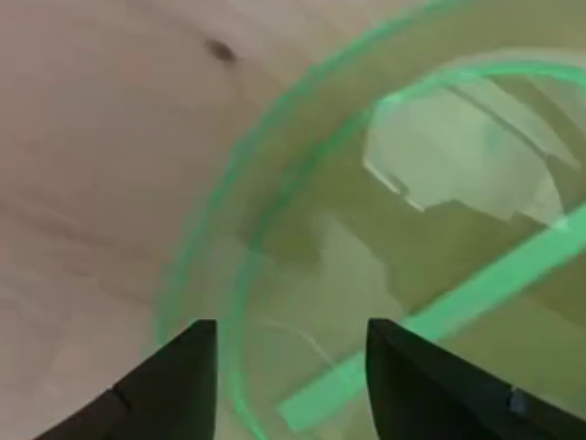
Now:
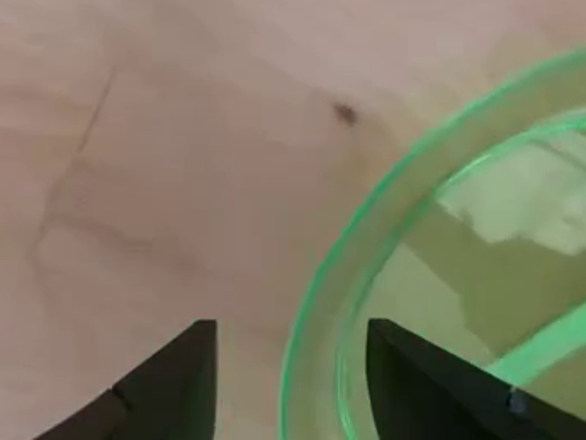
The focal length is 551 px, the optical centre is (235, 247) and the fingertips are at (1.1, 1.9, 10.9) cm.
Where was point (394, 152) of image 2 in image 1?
[276, 95]
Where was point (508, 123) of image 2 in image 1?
[403, 67]
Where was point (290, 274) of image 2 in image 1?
[164, 232]
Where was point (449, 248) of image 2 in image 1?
[348, 201]
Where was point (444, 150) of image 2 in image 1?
[334, 95]
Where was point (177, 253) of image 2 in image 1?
[27, 209]
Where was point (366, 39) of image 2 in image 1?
out of view
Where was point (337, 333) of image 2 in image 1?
[219, 294]
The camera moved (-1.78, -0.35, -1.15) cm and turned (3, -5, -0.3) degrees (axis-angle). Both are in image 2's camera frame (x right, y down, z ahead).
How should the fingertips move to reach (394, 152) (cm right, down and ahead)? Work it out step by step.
Match in image 1: (276, 95)
Lens distortion: small
Corrected for the turn = (276, 95) rotated by (-3, 5, 0.3) degrees = (325, 125)
Disparity in x = 325 - 394 = -69 px
Pixels from centre = 325 - 235 = 90 px
Depth = (focal length * move right - pixels from centre * move ahead) / disparity = (551 * (-1.78) - 90 * (-1.15)) / (-69) = (-980.78 - (-103.5)) / (-69) = -877.28 / (-69) = 12.7 cm
Right of the camera = (x - centre x) * depth / focal length = (394 - 235) * 12.7 / 551 = 3.7 cm
Down from the camera = (y - centre y) * depth / focal length = (152 - 247) * 12.7 / 551 = -2.2 cm
From the fingertips = (right, down, depth) - fingertips = (3.7, -2.2, 12.7) - (1.1, 1.9, 10.9) = (2.6, -4.1, 1.8) cm
Would closing now pinch that exact spot? no
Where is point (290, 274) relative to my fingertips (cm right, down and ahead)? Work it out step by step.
Match in image 1: (164, 232)
Lens distortion: small
Corrected for the turn = (164, 232) rotated by (-3, 5, 0.3) degrees = (212, 261)
Disparity in x = 212 - 290 = -78 px
Pixels from centre = 212 - 235 = -23 px
Depth = (focal length * move right - pixels from centre * move ahead) / disparity = (551 * (-1.78) - (-23) * (-1.15)) / (-78) = (-980.78 - 26.45) / (-78) = -1007.23 / (-78) = 12.9 cm
Right of the camera = (x - centre x) * depth / focal length = (290 - 235) * 12.9 / 551 = 1.3 cm
Down from the camera = (y - centre y) * depth / focal length = (274 - 247) * 12.9 / 551 = 0.6 cm
From the fingertips = (right, down, depth) - fingertips = (1.3, 0.6, 12.9) - (1.1, 1.9, 10.9) = (0.2, -1.3, 2.0) cm
Would closing now pinch that exact spot? no
